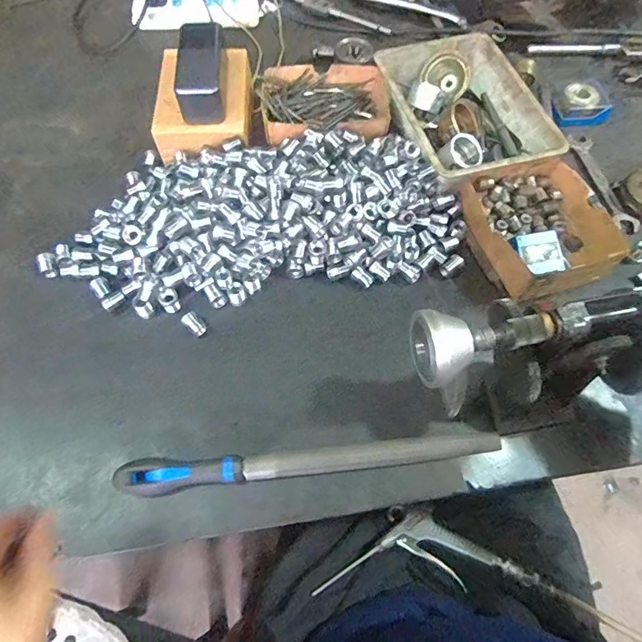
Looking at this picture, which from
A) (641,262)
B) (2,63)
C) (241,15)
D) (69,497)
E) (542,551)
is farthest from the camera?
(241,15)

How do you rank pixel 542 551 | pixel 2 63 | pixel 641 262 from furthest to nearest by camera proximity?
pixel 2 63, pixel 641 262, pixel 542 551

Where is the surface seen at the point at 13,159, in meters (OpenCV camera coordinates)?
(-0.415, -0.217, 0.596)

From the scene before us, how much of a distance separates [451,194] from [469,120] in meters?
0.136

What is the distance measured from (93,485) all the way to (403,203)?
0.444 metres

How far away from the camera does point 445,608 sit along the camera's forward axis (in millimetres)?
458

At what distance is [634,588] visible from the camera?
894 mm

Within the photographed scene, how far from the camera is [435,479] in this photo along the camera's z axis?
42.5cm

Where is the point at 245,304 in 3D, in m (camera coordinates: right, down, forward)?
(-0.086, -0.019, 0.505)

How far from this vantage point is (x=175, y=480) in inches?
15.50

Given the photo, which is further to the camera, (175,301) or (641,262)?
(641,262)

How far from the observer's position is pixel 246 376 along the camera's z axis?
46.9 centimetres

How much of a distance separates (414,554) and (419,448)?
0.149 metres

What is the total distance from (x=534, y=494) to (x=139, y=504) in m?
0.430

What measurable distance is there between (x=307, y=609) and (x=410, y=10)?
3.008 feet

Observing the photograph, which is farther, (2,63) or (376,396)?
(2,63)

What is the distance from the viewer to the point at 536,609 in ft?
1.455

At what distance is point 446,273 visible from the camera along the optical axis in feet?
1.721

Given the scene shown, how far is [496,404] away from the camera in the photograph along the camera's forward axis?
0.444m

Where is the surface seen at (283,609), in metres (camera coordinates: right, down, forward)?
(-0.040, 0.304, 0.464)

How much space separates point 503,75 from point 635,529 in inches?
38.00

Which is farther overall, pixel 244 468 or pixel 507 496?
pixel 507 496

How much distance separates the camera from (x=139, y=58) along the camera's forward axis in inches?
28.16
